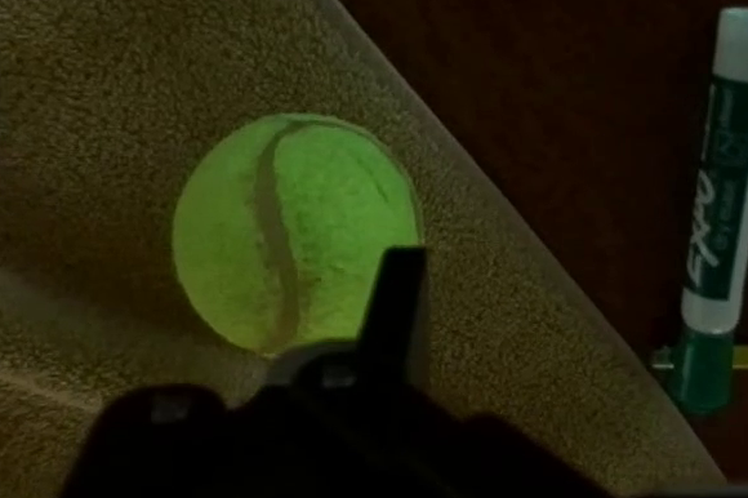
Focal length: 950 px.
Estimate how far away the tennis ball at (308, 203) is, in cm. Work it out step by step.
True span: about 6.0 cm
Edges: (220, 333), (359, 130)
Span in pixels = sqrt((359 - 220)^2 + (333 - 130)^2) = 246 px
Depth = focal length * true span / span in pixels = 950 * 6.0 / 246 = 23.2 cm
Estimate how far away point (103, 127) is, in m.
0.27
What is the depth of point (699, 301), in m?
0.27
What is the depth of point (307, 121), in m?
0.24
